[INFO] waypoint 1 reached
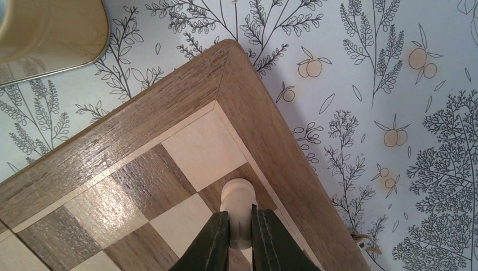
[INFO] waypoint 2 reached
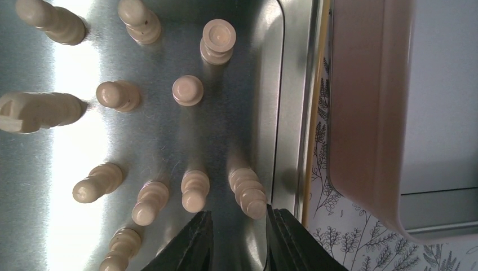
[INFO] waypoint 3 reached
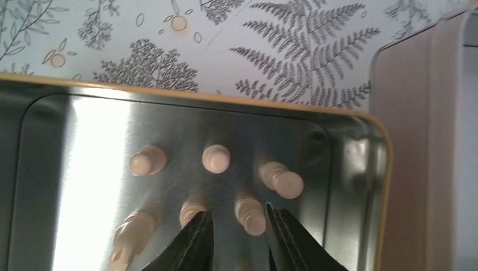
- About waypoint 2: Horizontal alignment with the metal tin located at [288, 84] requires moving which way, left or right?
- Right.
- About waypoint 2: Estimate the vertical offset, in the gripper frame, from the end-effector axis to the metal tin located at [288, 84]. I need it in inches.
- Up 1.6 inches.
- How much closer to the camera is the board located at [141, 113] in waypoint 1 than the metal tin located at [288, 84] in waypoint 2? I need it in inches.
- 1.1 inches.
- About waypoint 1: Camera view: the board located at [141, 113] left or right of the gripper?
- Left.
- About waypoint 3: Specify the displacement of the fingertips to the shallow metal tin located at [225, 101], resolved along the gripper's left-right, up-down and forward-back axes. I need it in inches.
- Left 0.3 inches, up 1.7 inches, forward 0.7 inches.
